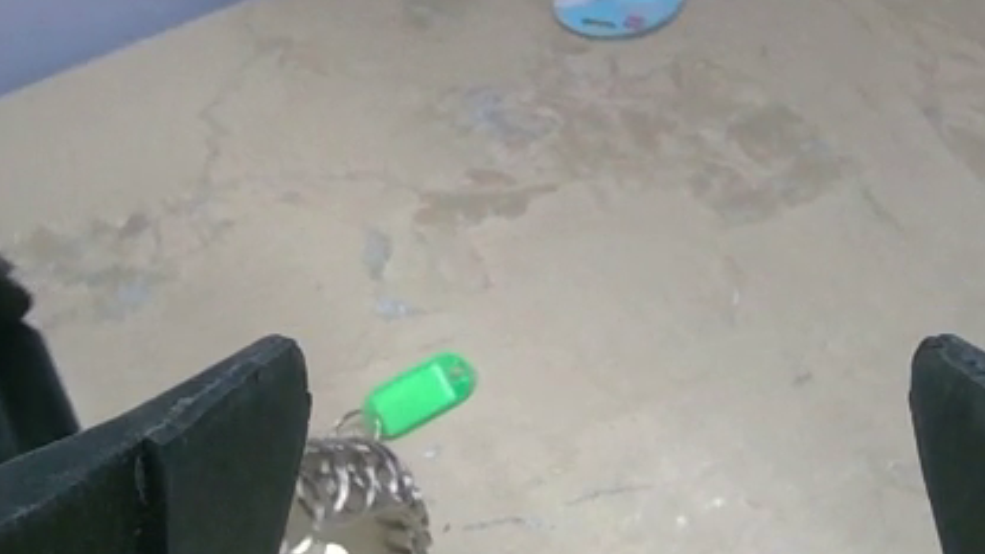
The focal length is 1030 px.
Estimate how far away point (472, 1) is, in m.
0.663
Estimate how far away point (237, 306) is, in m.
0.489
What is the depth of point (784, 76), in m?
0.579
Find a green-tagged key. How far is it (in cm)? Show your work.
Position in the image: (436, 382)
Edges: (368, 423), (469, 367)
Size in the image = sqrt((469 - 368)**2 + (423 - 367)**2) = 115 px
True size ~ 4.8 cm
Distance from the camera = focal length * true size / size in the image = 1030 * 4.8 / 115 = 43.0 cm
